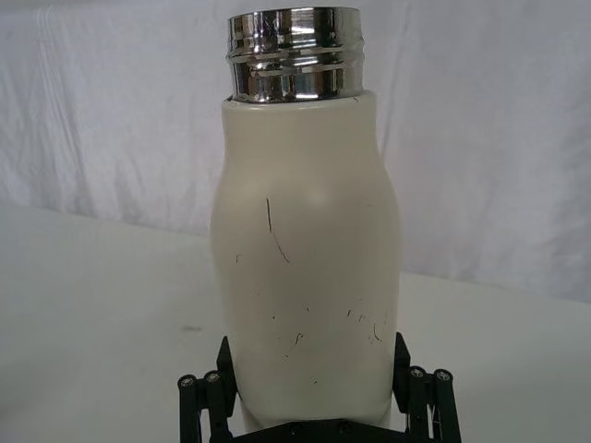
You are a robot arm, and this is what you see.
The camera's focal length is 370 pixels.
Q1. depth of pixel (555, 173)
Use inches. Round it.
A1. Close to 14 in.

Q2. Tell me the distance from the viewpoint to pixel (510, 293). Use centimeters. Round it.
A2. About 37 cm from the camera.

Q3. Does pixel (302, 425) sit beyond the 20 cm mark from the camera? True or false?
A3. false

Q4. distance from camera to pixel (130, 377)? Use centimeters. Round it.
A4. About 28 cm.

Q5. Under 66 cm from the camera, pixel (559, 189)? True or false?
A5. true

